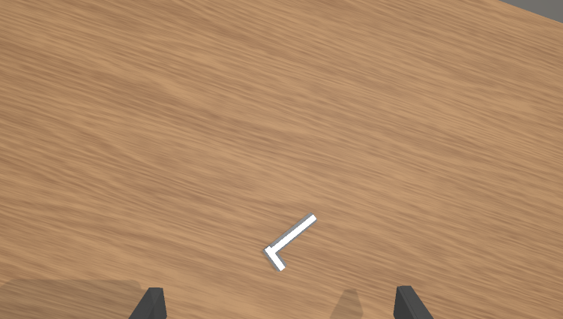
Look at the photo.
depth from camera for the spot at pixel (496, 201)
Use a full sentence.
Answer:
The spot at pixel (496, 201) appears at a camera distance of 18.4 cm.
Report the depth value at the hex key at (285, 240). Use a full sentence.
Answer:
The estimated depth of the hex key at (285, 240) from the camera is 16.2 cm.
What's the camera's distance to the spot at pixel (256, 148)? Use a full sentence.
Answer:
Measured from the camera, the spot at pixel (256, 148) is 17.2 cm away.
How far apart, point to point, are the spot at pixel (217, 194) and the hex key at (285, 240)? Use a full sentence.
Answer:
Measured point to point, the spot at pixel (217, 194) and the hex key at (285, 240) are 4.4 cm apart.
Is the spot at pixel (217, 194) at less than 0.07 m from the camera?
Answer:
nope
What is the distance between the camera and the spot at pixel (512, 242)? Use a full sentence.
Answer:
The z-distance from the camera to the spot at pixel (512, 242) is 18.2 cm.
